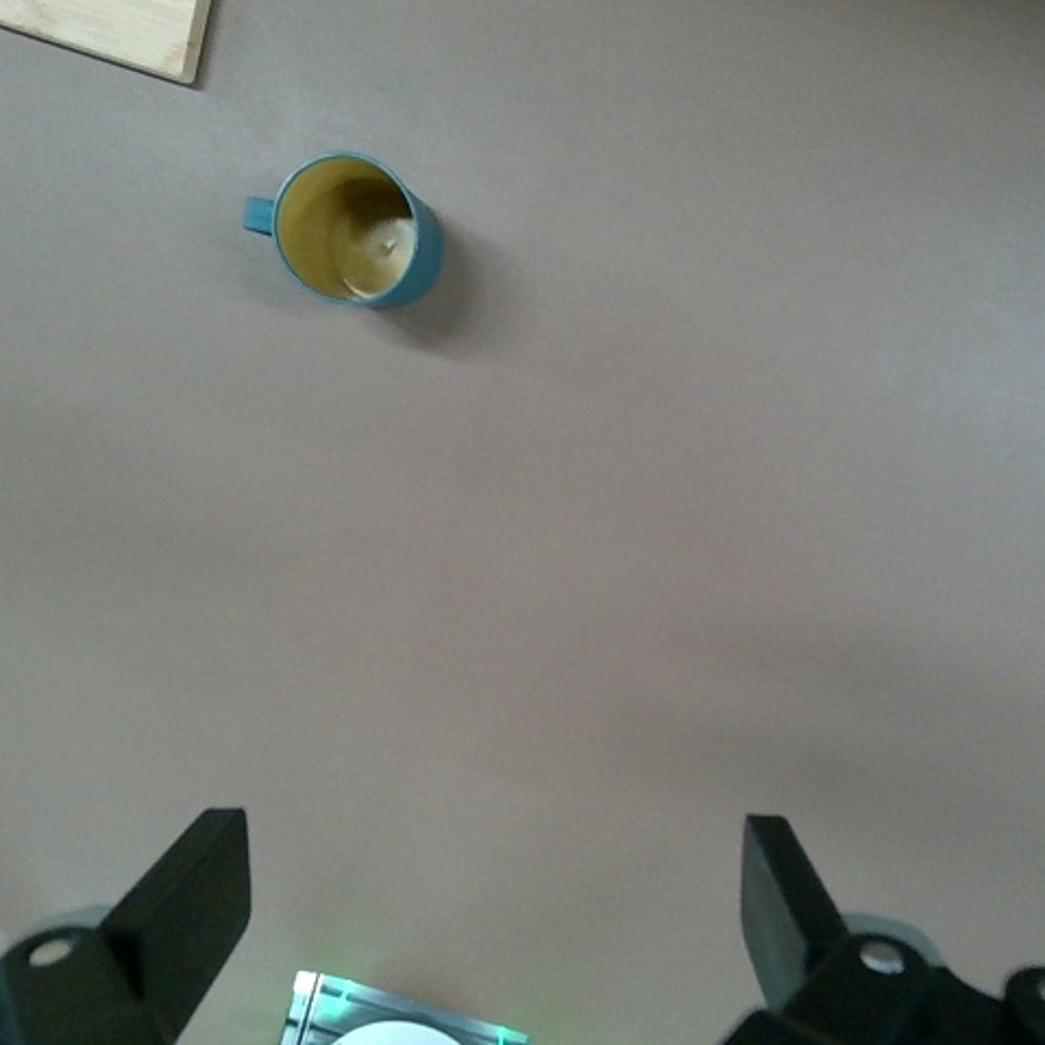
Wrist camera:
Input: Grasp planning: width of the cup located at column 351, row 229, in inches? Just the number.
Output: 4.0
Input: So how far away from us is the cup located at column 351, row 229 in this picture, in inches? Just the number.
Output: 21.5
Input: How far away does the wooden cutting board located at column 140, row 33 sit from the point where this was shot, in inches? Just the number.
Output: 20.8
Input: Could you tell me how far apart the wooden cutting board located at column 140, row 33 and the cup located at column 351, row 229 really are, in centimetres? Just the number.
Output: 17.8
